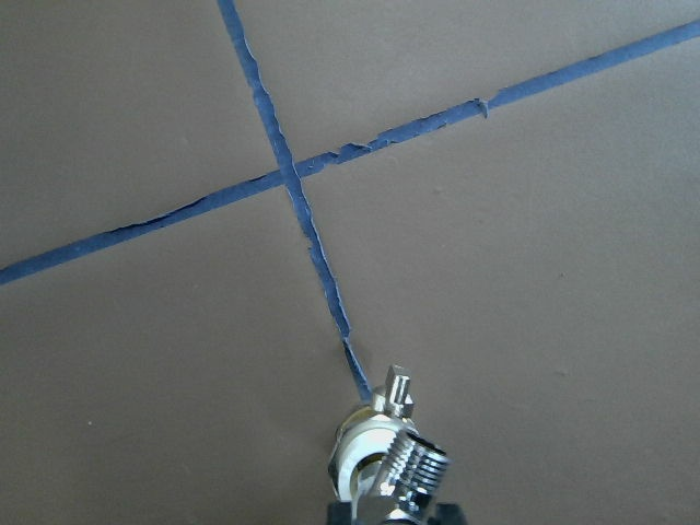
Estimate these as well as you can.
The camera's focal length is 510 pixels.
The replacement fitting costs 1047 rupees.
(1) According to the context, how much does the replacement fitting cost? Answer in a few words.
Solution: 1047 rupees
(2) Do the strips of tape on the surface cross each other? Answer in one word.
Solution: Yes
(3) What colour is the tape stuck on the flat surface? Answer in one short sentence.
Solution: The tape is blue.
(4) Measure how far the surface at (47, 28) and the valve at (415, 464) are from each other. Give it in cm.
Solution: 35.0 centimetres
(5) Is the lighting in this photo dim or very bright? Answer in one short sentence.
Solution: The lighting is fairly dim.
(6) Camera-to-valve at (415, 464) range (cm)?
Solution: 15.8 centimetres
